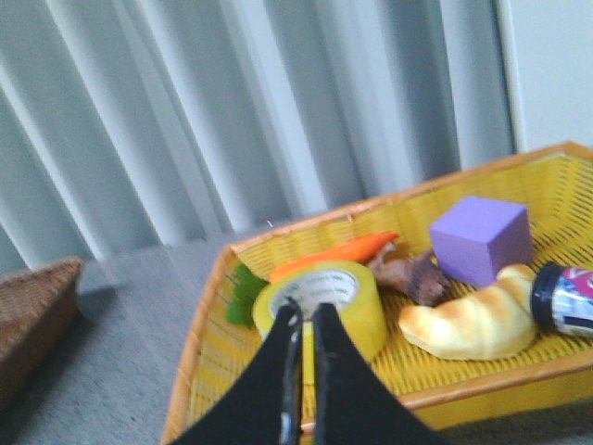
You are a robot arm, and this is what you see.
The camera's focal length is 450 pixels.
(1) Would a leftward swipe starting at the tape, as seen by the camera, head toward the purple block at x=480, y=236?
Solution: no
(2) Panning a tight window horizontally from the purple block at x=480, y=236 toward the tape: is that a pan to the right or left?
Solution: left
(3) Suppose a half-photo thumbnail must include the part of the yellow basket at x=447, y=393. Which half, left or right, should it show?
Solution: right
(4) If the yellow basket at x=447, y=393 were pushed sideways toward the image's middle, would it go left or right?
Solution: left
